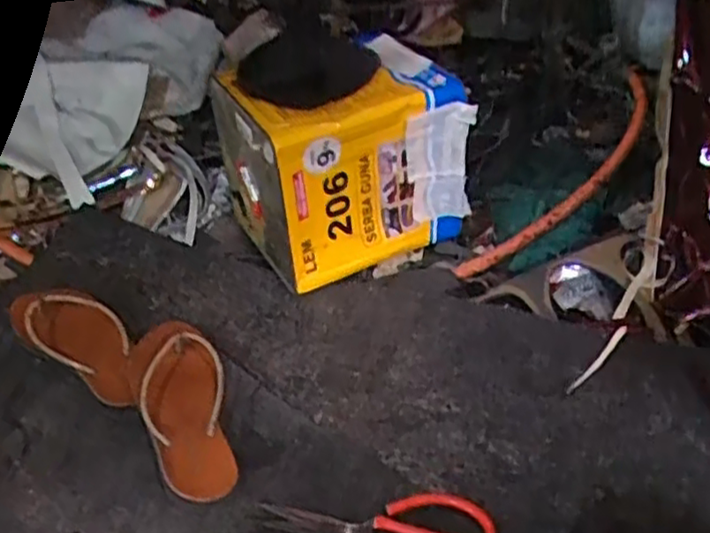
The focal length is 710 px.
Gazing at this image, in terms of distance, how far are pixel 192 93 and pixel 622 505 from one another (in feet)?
2.761

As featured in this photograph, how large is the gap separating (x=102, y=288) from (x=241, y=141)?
0.836 ft

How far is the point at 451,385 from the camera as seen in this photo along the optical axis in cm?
77.5

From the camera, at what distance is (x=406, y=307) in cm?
85.1

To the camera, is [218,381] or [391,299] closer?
[218,381]

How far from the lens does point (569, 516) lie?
2.141 feet

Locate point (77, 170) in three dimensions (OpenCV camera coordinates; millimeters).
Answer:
(-401, -138, 1023)

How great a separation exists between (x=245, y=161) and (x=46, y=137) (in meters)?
0.385

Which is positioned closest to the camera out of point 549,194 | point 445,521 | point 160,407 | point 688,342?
point 445,521

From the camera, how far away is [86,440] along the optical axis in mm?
726

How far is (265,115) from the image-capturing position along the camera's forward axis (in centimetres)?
78.0

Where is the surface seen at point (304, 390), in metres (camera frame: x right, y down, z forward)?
(-0.057, 0.138, 0.787)

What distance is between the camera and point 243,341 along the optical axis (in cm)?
85.6

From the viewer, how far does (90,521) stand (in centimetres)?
65.6

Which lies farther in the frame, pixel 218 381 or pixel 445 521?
pixel 218 381

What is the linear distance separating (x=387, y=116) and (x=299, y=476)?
0.383 metres

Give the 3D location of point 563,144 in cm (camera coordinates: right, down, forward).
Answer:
(29.4, -17.2, 99.5)

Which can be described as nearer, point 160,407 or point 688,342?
point 160,407

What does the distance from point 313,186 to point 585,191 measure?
1.254 ft

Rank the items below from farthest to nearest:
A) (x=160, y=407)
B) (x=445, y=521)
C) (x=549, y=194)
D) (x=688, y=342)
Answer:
(x=549, y=194) > (x=688, y=342) > (x=160, y=407) > (x=445, y=521)

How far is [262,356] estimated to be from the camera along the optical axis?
84.5 cm

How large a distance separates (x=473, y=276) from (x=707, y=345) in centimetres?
28.3

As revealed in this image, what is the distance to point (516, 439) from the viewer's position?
0.722 meters
